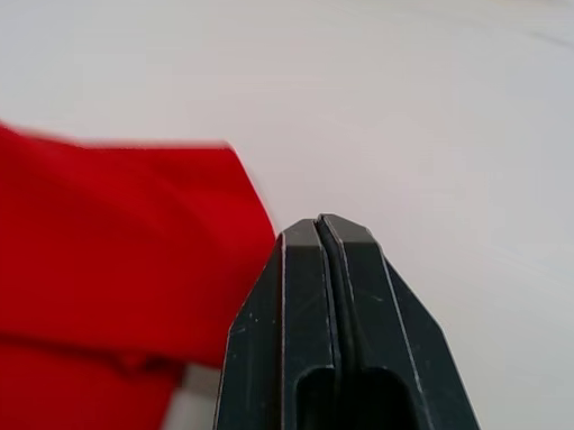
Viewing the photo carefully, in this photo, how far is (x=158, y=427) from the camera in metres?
0.083

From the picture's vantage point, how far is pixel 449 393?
5.5cm

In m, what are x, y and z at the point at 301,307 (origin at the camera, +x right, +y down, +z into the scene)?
(0.002, 0.013, 0.062)

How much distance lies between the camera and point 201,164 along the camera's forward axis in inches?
4.95

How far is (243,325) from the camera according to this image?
0.205 feet

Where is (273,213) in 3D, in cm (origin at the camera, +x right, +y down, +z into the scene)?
(-0.4, 0.0, 12.4)

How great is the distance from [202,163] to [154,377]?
6.1 centimetres

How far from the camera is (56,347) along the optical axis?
0.088 meters

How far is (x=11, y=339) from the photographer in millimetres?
88

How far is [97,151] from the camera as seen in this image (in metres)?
0.123

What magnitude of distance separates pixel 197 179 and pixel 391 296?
7.4 cm

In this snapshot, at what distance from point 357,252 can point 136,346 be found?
50mm

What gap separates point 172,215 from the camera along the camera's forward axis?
111 mm

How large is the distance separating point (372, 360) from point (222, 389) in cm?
1.9

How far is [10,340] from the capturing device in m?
0.088

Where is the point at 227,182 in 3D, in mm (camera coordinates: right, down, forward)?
(-17, -9, 125)
